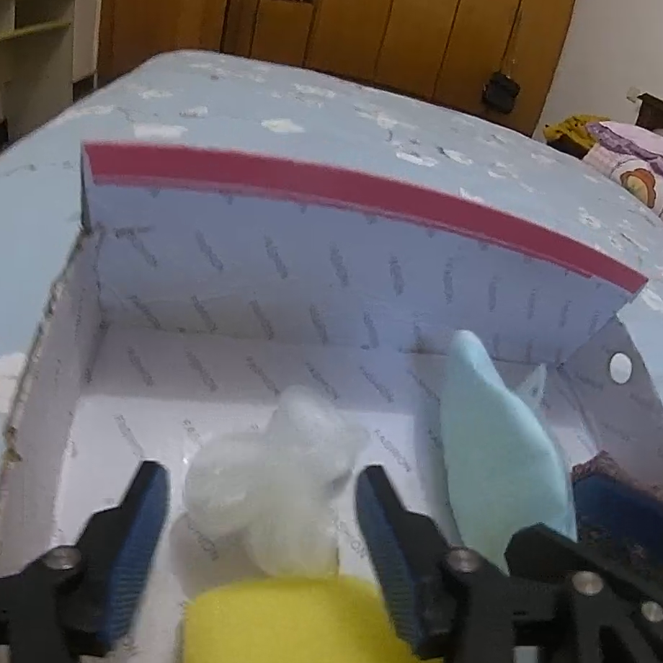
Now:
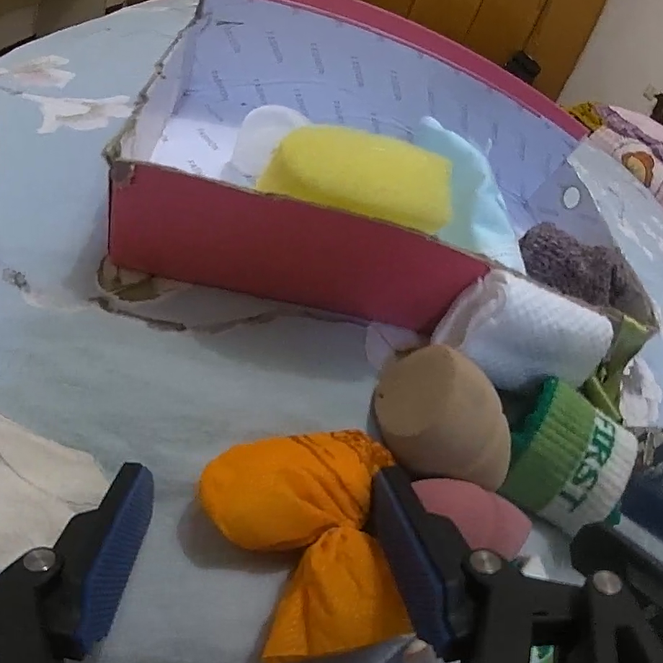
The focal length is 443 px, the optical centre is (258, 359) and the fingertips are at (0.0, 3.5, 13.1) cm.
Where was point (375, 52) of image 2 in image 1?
[361, 234]
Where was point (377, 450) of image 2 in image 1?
out of view
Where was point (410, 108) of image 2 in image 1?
[419, 301]
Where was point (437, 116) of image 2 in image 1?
[466, 318]
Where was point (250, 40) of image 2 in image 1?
[169, 248]
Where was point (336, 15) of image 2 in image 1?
[293, 194]
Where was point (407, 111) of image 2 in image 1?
[416, 305]
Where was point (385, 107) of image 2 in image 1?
[383, 304]
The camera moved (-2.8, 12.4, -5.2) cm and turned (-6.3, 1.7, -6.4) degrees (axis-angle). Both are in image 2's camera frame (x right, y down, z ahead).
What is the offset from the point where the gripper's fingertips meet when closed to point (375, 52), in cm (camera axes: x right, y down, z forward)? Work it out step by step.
Match in image 1: (361, 234)
Lens distortion: too large to triangulate
Depth by eye: about 21.2 cm
Right of the camera: about 7.0 cm
Down from the camera: about -18.5 cm
Offset = (right, down, depth) - fingertips = (7.0, -18.5, 21.2) - (0.0, 3.5, 13.1) = (7.0, -22.0, 8.1) cm
Between the fingers? no
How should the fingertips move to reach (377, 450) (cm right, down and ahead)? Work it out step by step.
Match in image 1: out of view, so can't triangulate
Depth by eye: about 11.8 cm
Right of the camera: about 3.3 cm
Down from the camera: about 2.5 cm
Offset = (right, down, depth) - fingertips = (3.3, 2.5, 11.8) - (0.0, 3.5, 13.1) = (3.3, -1.0, -1.3) cm
Between the fingers? maybe
